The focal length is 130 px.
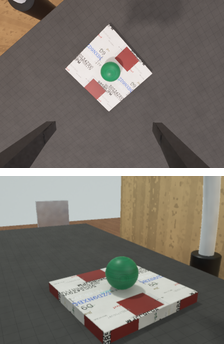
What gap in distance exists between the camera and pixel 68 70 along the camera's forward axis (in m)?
0.460

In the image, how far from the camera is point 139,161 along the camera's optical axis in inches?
22.83

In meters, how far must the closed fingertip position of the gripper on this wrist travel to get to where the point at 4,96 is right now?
0.567

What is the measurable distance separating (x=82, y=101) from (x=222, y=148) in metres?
0.637

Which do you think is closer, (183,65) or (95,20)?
(95,20)

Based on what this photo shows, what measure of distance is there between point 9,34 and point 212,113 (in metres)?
1.164

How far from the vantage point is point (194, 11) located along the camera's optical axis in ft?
1.428

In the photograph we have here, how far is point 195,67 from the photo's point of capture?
18.88 inches

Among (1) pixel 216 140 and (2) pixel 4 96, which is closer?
(2) pixel 4 96

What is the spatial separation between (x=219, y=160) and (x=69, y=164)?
67.5 centimetres

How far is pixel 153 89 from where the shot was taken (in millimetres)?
500

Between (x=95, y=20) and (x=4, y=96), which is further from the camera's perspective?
(x=4, y=96)

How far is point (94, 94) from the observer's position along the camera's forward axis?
0.481 meters

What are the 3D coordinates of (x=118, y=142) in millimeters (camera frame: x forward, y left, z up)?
(557, -28, -255)

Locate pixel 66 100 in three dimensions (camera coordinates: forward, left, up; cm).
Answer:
(51.3, 18.0, -6.8)

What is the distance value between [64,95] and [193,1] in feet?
1.847

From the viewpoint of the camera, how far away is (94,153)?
571 mm

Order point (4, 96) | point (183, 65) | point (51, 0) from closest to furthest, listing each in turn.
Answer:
1. point (183, 65)
2. point (4, 96)
3. point (51, 0)

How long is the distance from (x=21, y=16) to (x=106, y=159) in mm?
886

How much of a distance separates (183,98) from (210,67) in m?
0.149

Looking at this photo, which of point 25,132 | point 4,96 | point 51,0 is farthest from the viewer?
point 51,0

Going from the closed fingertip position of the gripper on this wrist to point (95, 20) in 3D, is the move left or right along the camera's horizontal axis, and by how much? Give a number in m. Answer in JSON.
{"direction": "left", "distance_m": 0.047}

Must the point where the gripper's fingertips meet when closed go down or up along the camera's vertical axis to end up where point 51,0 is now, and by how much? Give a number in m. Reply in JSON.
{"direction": "up", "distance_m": 0.544}

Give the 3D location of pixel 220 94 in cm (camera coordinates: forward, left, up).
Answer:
(50.4, -42.3, -4.1)

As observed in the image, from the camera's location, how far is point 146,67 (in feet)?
1.498

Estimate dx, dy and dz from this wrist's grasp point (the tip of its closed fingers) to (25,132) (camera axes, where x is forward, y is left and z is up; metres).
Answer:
(0.421, 0.359, -0.166)

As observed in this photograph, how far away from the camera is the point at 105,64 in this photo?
0.406m
